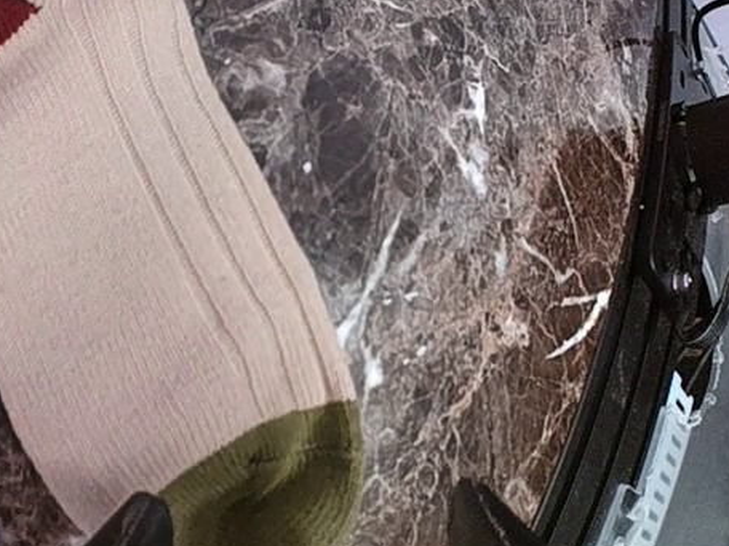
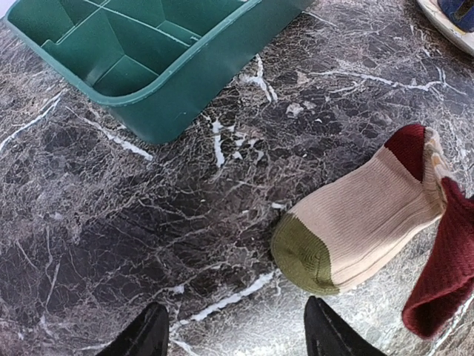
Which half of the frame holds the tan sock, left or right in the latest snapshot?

right

